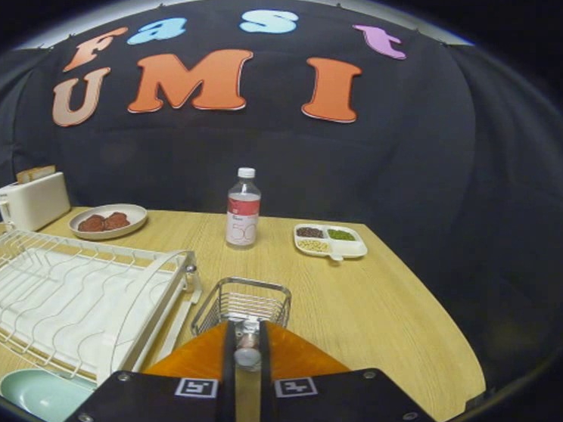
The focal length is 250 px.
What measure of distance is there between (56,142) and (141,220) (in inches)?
19.81

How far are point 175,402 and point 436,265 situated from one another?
2.938ft

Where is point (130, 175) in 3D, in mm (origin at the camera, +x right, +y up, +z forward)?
(-408, 125, 589)

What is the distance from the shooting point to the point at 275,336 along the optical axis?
0.378ft

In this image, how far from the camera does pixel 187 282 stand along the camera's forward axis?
292mm

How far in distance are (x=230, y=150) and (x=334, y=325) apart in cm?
49.9

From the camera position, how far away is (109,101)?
1.664ft

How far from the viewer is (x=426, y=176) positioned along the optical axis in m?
0.633

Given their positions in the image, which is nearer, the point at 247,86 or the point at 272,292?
the point at 272,292

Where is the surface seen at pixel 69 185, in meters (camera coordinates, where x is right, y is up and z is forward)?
(-0.661, 0.121, 0.579)

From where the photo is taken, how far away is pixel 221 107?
0.548m

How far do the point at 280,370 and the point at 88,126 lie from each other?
31.40 inches

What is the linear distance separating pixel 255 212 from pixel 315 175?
0.841 ft

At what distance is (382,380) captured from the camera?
6.5 cm

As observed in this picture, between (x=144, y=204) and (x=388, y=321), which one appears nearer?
(x=388, y=321)

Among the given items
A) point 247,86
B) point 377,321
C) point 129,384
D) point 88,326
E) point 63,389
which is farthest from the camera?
point 247,86

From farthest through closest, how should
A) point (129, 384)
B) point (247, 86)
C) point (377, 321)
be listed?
point (247, 86) > point (377, 321) > point (129, 384)

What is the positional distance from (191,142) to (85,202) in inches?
16.52

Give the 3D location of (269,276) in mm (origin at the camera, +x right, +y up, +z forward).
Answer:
(-18, -120, 384)

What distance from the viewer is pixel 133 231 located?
0.467 meters

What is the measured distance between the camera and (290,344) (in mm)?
106

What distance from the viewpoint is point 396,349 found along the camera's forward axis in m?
0.245

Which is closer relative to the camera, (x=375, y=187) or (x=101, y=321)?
(x=101, y=321)
